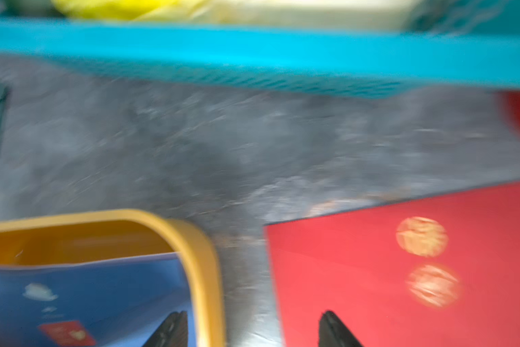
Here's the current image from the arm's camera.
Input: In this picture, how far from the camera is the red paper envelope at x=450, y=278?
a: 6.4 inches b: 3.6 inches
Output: a
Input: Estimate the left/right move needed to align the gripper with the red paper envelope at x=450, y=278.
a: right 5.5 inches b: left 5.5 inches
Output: a
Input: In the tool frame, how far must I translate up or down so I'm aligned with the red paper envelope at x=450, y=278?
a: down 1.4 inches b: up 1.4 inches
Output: a
